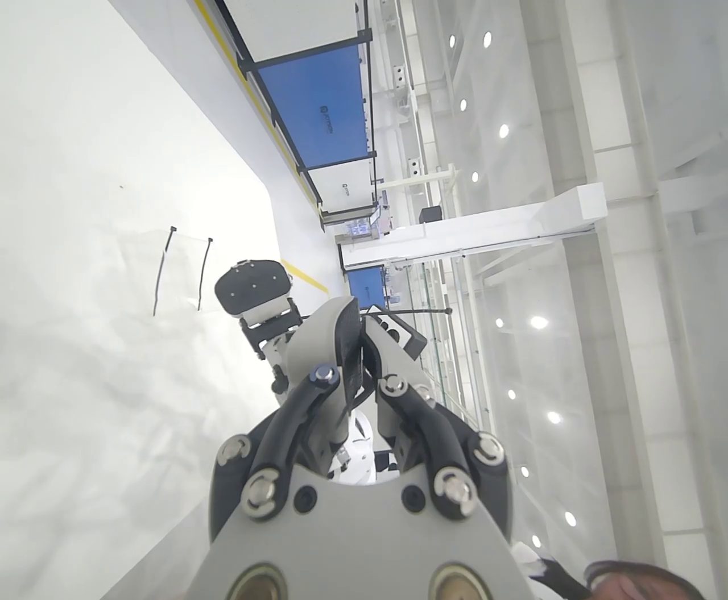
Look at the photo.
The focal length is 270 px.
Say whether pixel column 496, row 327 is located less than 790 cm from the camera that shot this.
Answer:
Yes
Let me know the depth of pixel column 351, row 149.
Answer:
236.0 cm
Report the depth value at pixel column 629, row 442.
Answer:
218.0 cm
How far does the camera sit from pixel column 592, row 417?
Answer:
247.7 cm
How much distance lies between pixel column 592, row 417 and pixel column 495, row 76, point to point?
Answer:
380.3 cm
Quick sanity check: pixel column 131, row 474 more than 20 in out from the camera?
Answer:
No
